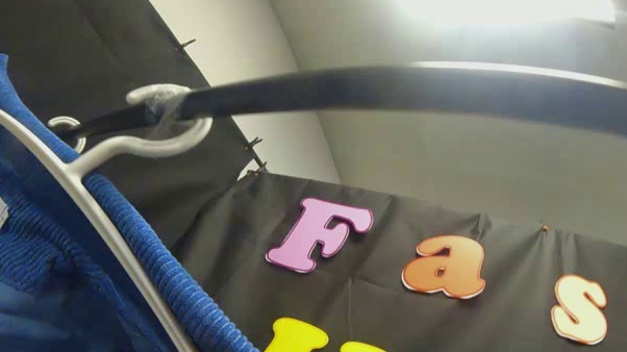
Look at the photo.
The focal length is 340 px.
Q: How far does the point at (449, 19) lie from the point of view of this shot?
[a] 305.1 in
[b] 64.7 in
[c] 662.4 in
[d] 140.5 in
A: b
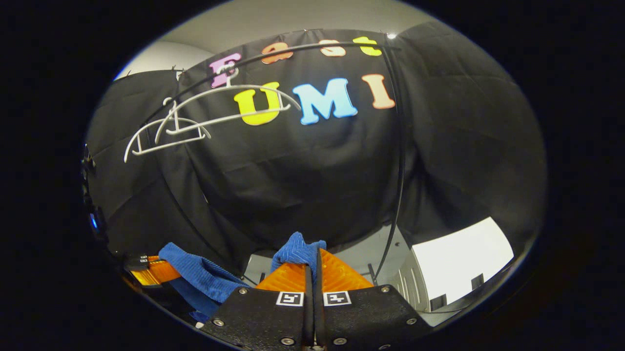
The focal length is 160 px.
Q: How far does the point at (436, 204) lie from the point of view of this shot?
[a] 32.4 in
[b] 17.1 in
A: a
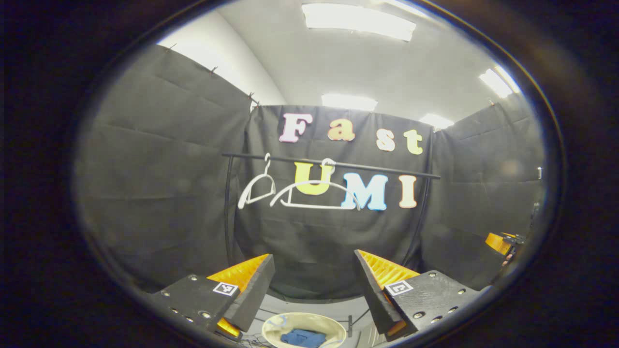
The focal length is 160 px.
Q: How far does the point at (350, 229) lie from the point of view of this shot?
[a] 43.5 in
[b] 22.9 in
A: a
